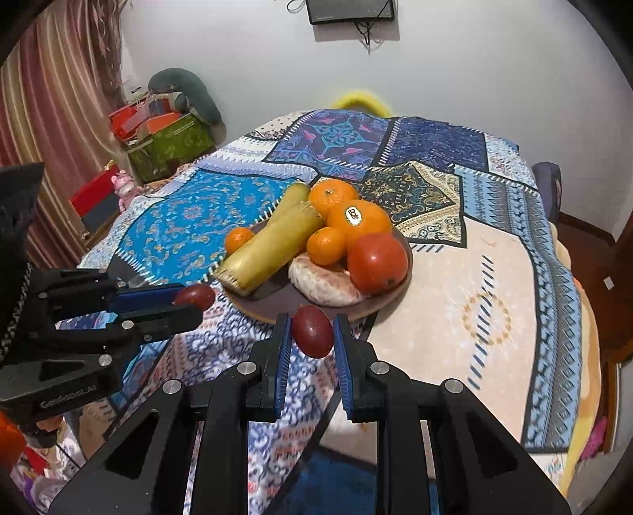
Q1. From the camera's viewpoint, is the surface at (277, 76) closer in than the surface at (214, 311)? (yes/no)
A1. No

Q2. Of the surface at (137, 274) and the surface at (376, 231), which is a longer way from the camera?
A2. surface at (137, 274)

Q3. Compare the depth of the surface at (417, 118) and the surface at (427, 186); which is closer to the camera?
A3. surface at (427, 186)

